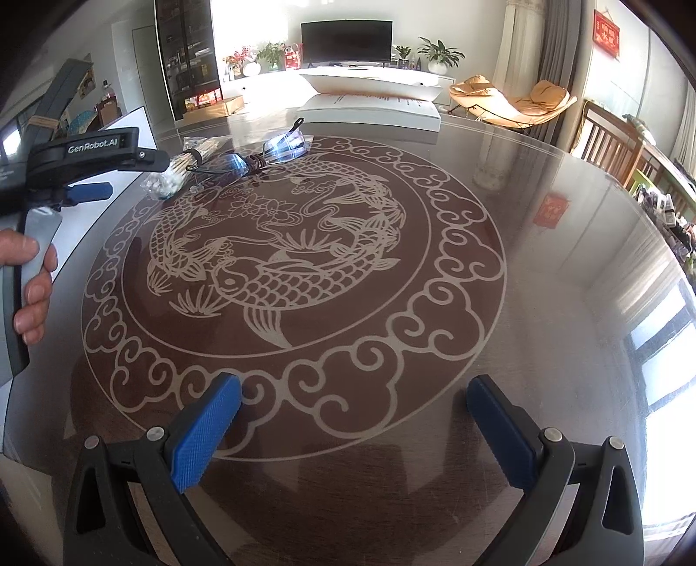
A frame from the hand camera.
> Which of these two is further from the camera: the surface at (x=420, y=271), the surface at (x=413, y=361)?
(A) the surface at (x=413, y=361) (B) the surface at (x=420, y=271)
B
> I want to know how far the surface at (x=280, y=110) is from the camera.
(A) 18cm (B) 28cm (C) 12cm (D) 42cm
D
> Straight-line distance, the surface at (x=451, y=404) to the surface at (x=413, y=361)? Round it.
3cm.
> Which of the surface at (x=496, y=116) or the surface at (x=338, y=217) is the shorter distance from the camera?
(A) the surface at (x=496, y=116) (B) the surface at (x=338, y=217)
B
